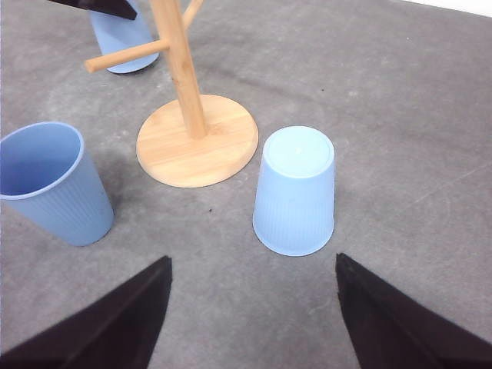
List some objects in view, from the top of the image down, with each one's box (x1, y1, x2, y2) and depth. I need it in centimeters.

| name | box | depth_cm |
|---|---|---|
| blue plastic cup | [89, 0, 158, 74] | 47.9 |
| wooden mug rack | [85, 0, 258, 188] | 42.3 |
| blue plastic cup | [0, 121, 114, 246] | 34.3 |
| blue plastic cup | [253, 126, 334, 256] | 29.4 |

